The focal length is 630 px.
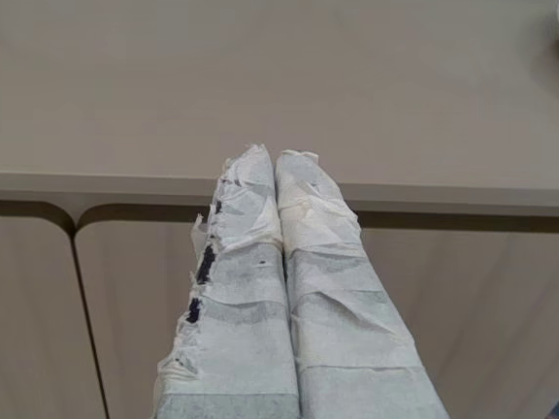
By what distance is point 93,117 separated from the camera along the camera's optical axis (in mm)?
418

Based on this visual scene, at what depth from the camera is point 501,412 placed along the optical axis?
0.592 m

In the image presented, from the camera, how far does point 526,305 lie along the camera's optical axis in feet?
1.574

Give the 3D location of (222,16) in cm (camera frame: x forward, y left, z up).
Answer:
(52.7, 4.8, 16.2)

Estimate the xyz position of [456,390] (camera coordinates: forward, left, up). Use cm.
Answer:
(56.3, -15.2, -15.7)

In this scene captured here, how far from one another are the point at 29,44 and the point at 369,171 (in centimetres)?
28.1

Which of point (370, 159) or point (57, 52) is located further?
point (57, 52)

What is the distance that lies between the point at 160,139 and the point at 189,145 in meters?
0.020

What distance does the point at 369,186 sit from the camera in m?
0.395

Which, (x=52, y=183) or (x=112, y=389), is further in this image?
(x=112, y=389)

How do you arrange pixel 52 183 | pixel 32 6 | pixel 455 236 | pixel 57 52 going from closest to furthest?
1. pixel 52 183
2. pixel 455 236
3. pixel 57 52
4. pixel 32 6

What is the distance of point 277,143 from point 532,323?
0.806 ft

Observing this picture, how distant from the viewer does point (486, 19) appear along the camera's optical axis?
1.833 ft

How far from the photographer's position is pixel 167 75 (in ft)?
1.510

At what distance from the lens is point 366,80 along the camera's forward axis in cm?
47.7

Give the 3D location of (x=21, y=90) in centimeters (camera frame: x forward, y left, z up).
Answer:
(43.2, 18.3, 8.4)

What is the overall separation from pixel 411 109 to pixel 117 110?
205 mm

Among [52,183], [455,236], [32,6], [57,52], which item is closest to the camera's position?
[52,183]

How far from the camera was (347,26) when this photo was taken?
1.747 feet

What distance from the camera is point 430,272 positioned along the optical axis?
44.8 centimetres

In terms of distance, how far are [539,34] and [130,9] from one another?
1.123 ft

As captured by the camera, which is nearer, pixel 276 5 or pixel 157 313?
pixel 157 313

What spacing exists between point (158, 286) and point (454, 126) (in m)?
0.233
